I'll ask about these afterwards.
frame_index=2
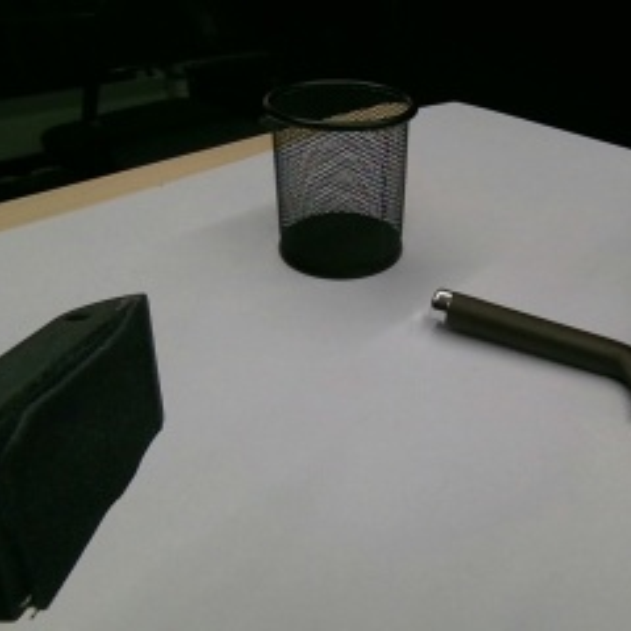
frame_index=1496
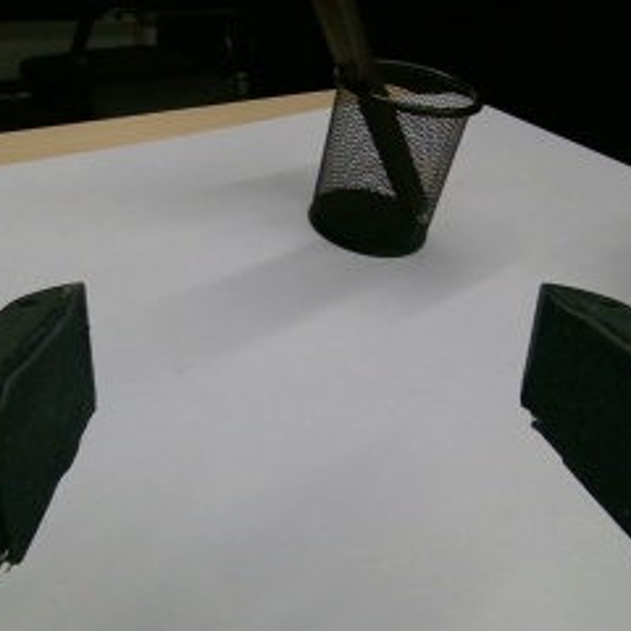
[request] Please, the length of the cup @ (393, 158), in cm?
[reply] 12.9 centimeters
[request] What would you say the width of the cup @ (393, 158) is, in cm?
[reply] 7.5 centimeters
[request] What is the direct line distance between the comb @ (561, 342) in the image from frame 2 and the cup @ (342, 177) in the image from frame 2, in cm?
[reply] 14.9 centimeters
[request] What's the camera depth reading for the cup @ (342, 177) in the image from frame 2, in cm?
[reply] 32.0 centimeters
